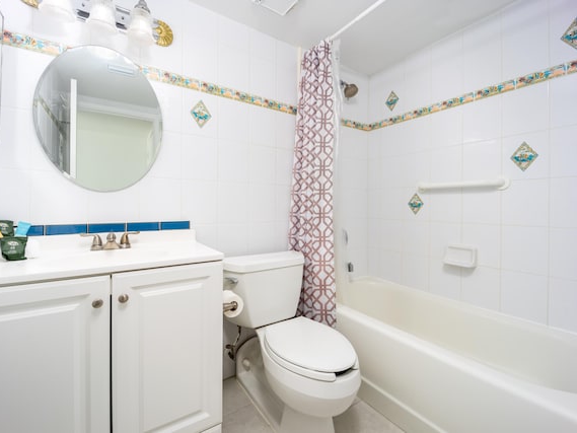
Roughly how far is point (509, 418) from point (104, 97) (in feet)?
6.77

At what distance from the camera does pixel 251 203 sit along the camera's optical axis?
1.61m

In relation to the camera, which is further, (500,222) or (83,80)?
(500,222)

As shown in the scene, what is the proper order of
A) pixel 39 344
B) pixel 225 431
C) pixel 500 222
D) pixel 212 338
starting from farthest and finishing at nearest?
pixel 500 222
pixel 225 431
pixel 212 338
pixel 39 344

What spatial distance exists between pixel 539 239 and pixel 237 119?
1754 millimetres

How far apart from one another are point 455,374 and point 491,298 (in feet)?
2.34

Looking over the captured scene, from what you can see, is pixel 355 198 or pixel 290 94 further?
pixel 355 198

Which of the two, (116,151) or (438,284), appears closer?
(116,151)

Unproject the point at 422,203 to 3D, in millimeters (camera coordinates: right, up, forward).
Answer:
(935, 94, 1803)

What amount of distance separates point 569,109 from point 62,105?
2.33 m

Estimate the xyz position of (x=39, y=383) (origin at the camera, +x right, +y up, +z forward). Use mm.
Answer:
(-726, -486, 736)

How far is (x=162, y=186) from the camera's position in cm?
132

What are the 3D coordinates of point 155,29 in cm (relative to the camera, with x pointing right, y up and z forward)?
(-67, 94, 128)

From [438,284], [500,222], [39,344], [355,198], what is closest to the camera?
[39,344]

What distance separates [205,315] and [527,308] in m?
1.62

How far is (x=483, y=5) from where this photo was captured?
140 centimetres

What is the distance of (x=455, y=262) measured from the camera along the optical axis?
5.24 ft

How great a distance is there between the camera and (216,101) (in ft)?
4.83

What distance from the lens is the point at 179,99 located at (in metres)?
1.36

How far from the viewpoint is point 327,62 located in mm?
1528

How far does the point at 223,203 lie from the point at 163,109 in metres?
0.58

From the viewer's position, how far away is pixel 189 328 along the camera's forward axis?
37.6 inches

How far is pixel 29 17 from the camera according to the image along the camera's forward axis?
41.4 inches
